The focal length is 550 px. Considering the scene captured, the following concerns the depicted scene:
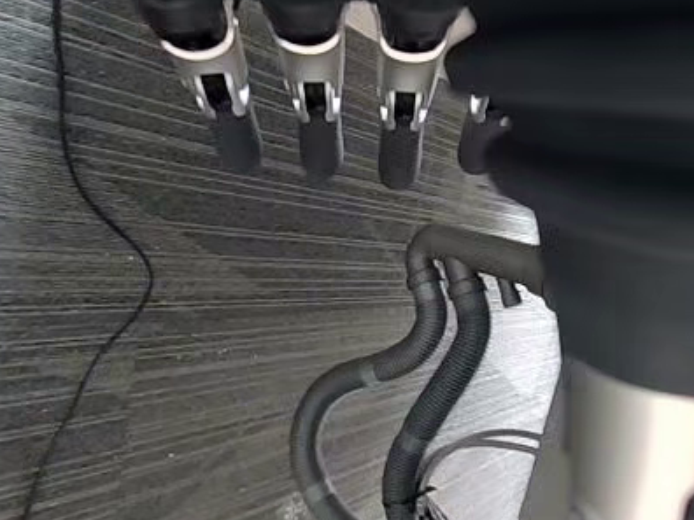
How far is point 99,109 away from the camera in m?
0.670

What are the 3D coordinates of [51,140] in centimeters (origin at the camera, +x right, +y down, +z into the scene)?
(-32.2, -12.9, 64.5)

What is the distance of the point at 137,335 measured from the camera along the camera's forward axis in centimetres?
75.8

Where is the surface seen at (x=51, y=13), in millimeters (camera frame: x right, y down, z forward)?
(-307, -258, 621)

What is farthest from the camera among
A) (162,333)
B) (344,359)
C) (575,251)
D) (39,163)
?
(344,359)

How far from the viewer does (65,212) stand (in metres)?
0.669

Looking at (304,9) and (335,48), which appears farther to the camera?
(335,48)

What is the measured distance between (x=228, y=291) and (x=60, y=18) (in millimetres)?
392

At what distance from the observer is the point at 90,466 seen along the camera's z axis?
0.753 meters

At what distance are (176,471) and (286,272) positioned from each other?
1.135 feet

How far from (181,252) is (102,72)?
0.778ft

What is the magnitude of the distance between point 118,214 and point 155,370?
224 millimetres

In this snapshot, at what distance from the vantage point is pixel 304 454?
66.6cm

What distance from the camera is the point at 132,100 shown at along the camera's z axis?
0.691 meters

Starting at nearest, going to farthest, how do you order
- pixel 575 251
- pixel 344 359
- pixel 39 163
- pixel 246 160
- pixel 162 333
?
pixel 575 251
pixel 246 160
pixel 39 163
pixel 162 333
pixel 344 359

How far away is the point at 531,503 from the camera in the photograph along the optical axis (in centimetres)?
36.3

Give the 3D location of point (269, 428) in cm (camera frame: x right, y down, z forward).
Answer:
(-13.5, 29.5, 95.6)

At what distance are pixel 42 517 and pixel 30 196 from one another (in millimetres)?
407

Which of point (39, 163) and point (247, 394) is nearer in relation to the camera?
point (39, 163)

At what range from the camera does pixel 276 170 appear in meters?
0.846

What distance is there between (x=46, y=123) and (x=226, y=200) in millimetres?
234

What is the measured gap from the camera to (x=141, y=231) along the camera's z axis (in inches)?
28.77

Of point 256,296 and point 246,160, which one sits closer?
point 246,160
